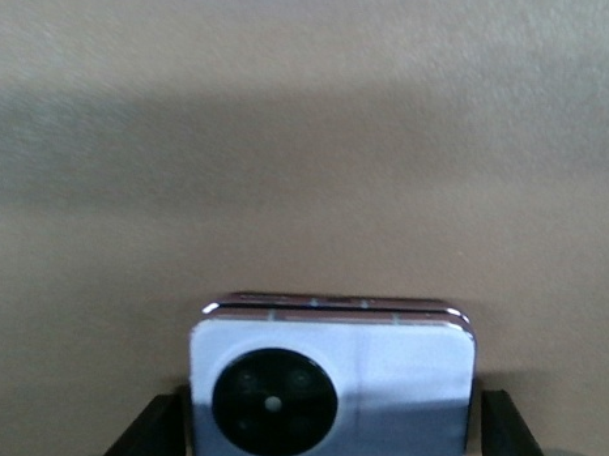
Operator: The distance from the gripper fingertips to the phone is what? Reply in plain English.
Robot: Looks like 37 millimeters.
